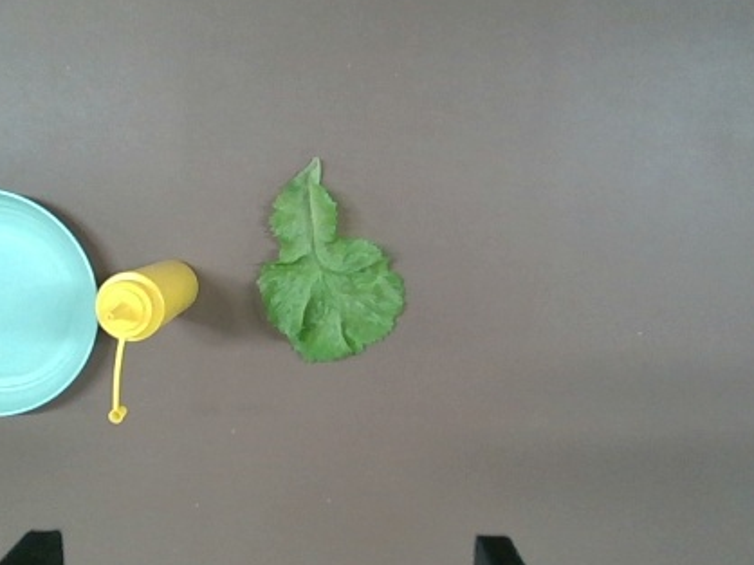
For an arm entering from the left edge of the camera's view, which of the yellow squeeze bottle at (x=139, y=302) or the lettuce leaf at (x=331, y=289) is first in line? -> The yellow squeeze bottle.
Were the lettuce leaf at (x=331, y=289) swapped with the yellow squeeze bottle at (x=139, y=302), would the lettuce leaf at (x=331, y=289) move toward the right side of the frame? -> No.
